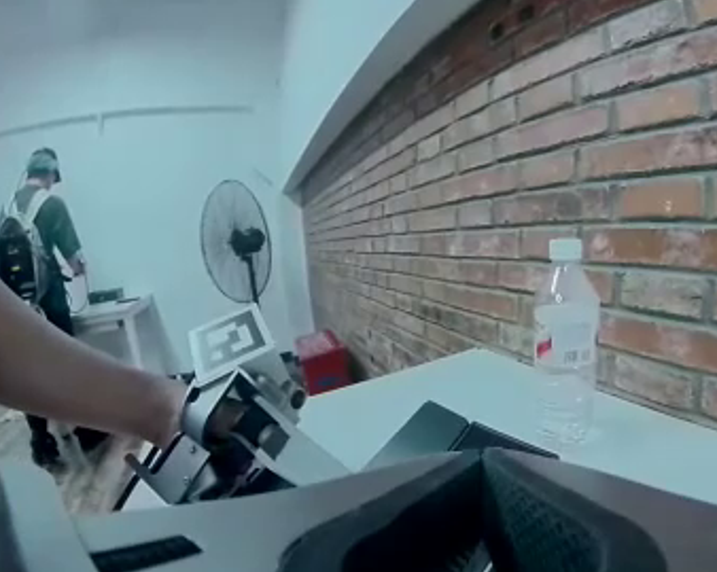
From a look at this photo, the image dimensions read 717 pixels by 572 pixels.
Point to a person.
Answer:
[60,219]

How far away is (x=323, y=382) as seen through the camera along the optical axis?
1463 millimetres

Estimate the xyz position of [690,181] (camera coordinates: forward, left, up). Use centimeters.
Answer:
(21.2, -34.2, 12.4)

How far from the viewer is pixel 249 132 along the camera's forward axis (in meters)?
2.60

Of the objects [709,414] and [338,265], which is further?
[338,265]

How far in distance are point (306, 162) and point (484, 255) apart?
144.4 cm

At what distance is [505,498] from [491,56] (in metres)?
0.68

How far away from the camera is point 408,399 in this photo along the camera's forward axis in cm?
47.0

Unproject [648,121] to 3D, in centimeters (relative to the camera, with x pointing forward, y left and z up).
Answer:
(24.9, -32.0, 20.7)

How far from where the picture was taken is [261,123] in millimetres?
2608

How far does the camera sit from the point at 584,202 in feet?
1.17

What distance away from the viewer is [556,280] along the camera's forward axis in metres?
0.26

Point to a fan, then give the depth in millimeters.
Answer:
(236, 244), 2170 millimeters

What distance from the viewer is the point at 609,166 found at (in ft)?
1.01

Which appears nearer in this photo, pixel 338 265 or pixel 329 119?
pixel 329 119

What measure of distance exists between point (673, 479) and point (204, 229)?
2.90m

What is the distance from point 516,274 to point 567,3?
1.502ft

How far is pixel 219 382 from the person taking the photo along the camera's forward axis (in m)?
0.24

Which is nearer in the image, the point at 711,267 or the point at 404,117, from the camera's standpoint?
the point at 711,267
